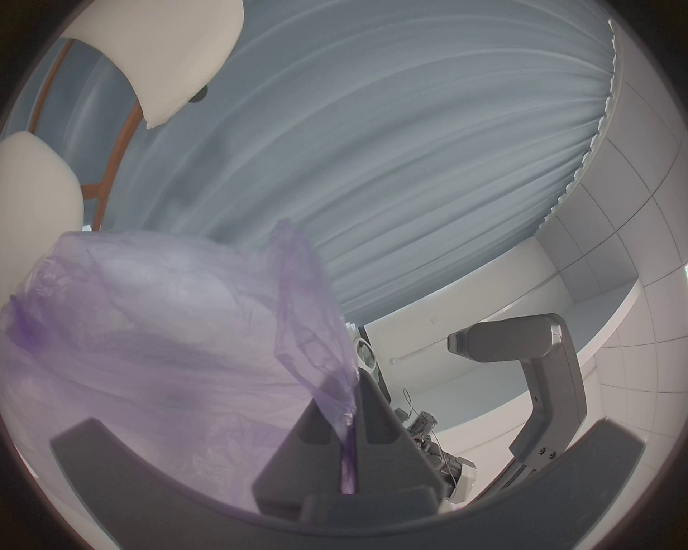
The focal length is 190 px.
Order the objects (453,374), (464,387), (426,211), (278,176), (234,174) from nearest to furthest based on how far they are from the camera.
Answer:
1. (234,174)
2. (278,176)
3. (426,211)
4. (464,387)
5. (453,374)

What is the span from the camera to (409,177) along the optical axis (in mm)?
586

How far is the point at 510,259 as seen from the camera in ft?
5.81

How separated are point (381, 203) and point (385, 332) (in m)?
1.95

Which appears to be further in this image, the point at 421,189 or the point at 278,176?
the point at 421,189

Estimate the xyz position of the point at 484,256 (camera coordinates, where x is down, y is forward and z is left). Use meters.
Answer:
(-0.193, 1.581, -1.418)

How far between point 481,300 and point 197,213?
2.52m

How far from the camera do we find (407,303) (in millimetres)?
2118

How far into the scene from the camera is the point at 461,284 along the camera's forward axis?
2003mm

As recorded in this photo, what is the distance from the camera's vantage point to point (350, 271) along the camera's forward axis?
3.439 feet

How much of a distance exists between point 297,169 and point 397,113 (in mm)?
305

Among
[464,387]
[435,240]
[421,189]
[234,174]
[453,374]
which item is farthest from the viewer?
[453,374]

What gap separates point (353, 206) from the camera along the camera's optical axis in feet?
2.13

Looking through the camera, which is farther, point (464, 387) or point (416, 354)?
point (416, 354)

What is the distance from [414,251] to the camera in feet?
3.47

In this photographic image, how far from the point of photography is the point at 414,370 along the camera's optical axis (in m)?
1.99

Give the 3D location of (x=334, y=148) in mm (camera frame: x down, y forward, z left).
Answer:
(-328, 420, 23)

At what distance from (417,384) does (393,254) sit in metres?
1.76

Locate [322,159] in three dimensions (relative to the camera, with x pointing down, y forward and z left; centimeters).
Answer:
(-31.1, 44.6, 5.6)

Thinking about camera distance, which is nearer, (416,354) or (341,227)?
(341,227)

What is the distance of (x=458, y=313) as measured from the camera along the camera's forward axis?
195.4 cm

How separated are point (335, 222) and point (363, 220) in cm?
10.3

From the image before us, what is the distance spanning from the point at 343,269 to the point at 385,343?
63.02 inches
